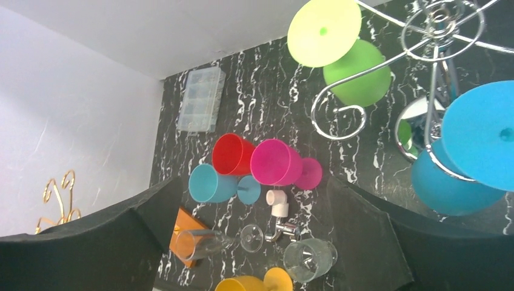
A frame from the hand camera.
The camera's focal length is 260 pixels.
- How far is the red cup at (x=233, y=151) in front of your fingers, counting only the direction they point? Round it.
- Approximately 28 cm.
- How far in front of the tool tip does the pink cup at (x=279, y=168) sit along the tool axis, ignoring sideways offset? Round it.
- Approximately 22 cm.
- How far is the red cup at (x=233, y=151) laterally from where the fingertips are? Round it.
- Left 5 cm.
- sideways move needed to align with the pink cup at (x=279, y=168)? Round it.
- Right 5 cm.
